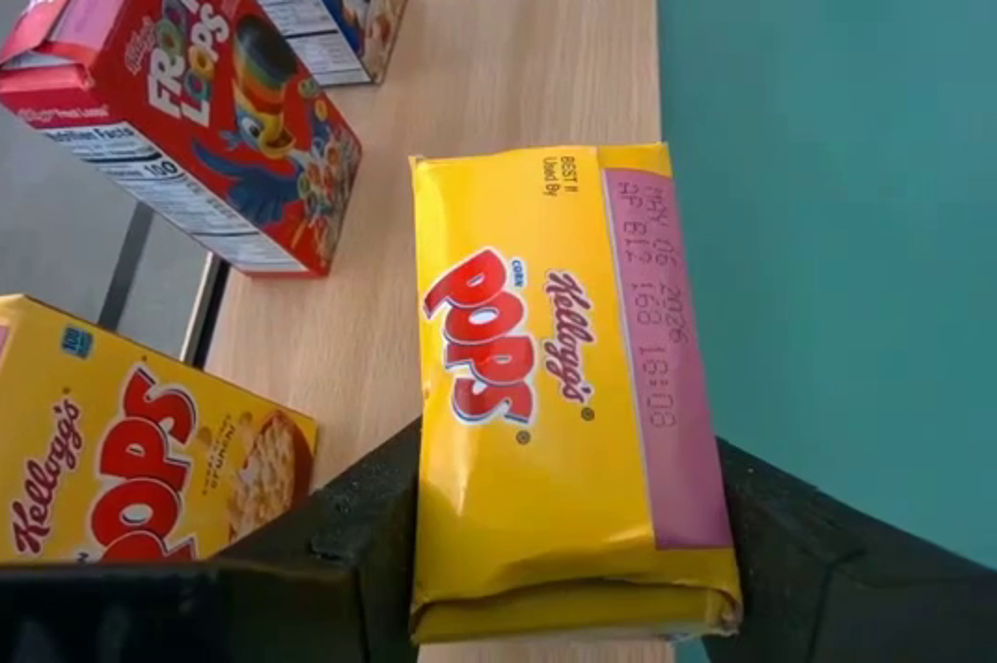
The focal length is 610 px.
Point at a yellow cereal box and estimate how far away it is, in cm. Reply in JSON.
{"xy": [574, 531], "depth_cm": 7.4}
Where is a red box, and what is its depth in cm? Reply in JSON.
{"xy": [161, 79], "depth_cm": 17.8}
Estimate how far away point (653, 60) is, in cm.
26.2
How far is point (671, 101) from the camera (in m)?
0.298
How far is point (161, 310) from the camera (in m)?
1.515
